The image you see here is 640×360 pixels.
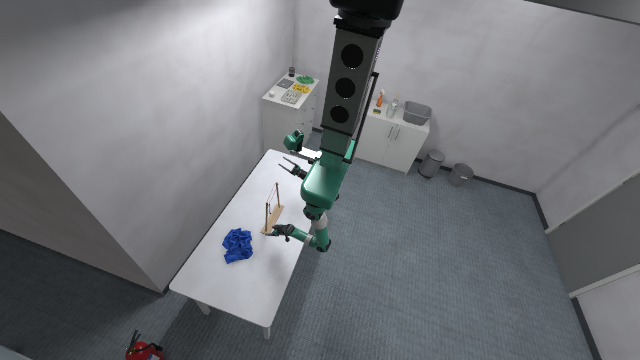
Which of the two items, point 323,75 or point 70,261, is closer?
point 70,261

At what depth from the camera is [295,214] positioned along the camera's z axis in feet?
6.912

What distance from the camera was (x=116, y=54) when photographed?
122.2 cm

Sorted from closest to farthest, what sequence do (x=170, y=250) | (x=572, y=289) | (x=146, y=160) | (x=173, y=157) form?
(x=146, y=160) < (x=173, y=157) < (x=170, y=250) < (x=572, y=289)

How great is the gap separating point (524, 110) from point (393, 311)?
2.802 meters

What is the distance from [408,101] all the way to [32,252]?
4.267 meters

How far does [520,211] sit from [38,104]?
4.723 m

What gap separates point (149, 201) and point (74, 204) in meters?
0.416

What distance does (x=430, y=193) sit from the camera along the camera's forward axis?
11.653 ft

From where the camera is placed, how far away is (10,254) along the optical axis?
2.303 m

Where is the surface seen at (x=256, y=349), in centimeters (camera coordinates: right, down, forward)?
(-51.7, 137.9, 206.5)

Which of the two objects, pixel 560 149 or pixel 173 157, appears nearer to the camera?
pixel 173 157

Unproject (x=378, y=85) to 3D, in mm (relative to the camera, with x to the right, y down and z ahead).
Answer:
(776, -1254, 3367)

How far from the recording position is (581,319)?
2.565m

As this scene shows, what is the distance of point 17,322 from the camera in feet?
6.492

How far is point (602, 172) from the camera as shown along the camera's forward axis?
2844 millimetres

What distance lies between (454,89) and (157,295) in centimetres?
385.5

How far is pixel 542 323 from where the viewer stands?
99.17 inches

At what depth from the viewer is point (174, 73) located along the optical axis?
5.234ft

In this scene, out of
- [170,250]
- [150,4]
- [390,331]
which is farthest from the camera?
[390,331]

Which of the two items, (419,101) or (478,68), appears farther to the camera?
(419,101)

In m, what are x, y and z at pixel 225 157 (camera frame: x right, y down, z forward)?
(-0.946, -0.225, 2.541)

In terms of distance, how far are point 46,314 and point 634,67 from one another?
18.862ft
